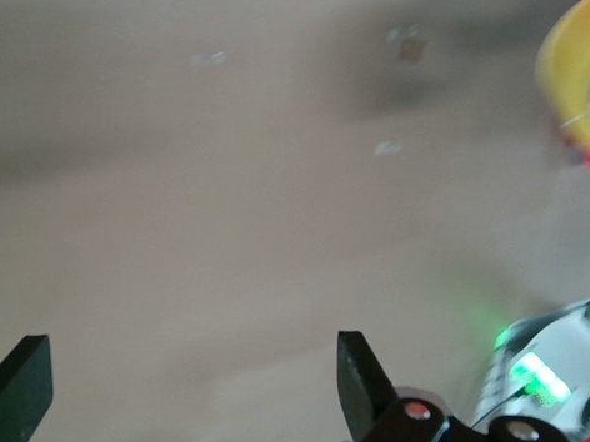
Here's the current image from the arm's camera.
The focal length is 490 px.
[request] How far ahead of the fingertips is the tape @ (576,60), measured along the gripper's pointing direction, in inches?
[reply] About 8 inches.
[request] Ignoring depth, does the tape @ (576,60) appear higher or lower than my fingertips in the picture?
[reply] Higher.
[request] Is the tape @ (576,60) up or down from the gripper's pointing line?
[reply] Up.
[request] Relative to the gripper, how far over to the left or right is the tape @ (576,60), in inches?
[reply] 10 inches right.
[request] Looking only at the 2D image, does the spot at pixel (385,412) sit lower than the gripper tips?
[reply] Yes.
